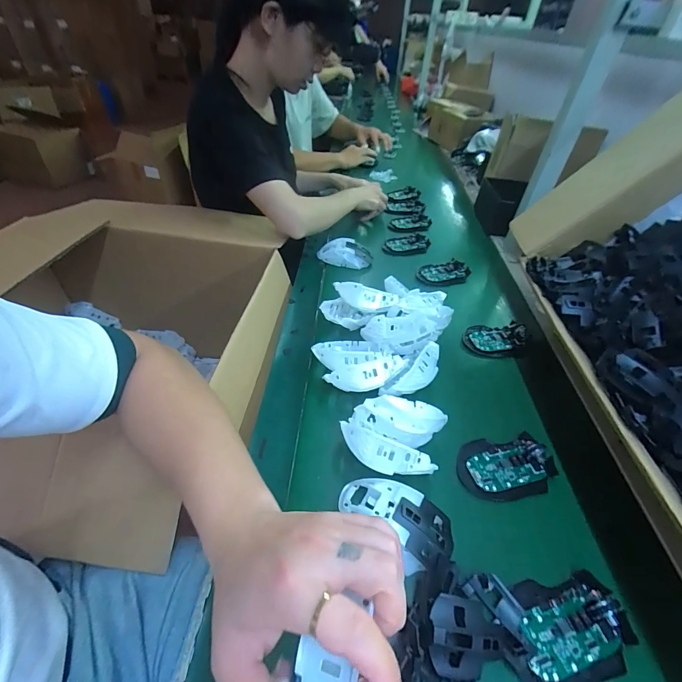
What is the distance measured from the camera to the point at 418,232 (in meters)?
0.838

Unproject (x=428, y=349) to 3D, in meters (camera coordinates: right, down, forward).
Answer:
(0.121, 0.012, 0.482)

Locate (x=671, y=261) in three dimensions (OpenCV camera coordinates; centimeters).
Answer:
(38.1, -9.1, 40.1)

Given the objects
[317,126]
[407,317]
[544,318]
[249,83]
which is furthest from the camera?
[317,126]

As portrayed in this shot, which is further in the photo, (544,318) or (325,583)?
(544,318)

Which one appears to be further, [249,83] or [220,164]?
[220,164]

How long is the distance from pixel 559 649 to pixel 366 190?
2.684 ft

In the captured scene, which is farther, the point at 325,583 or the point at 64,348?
the point at 64,348

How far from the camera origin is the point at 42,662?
0.274m

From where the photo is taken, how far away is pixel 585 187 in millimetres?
573

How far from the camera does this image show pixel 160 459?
30.0 centimetres

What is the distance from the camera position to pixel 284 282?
66.7 cm

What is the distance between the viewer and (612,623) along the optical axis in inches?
11.64

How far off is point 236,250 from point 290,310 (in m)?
0.159

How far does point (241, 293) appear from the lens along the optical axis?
0.727 metres

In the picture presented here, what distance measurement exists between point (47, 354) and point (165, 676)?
0.325 metres

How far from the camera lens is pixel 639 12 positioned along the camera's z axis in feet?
1.684

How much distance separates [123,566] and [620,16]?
0.983m

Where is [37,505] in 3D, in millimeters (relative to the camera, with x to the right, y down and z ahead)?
(-324, 175, 371)

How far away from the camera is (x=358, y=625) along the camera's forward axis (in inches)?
6.97

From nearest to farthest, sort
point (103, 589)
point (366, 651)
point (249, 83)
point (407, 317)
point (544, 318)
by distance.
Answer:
point (366, 651)
point (103, 589)
point (407, 317)
point (544, 318)
point (249, 83)

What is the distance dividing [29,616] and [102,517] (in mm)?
96

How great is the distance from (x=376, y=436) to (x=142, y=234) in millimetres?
570
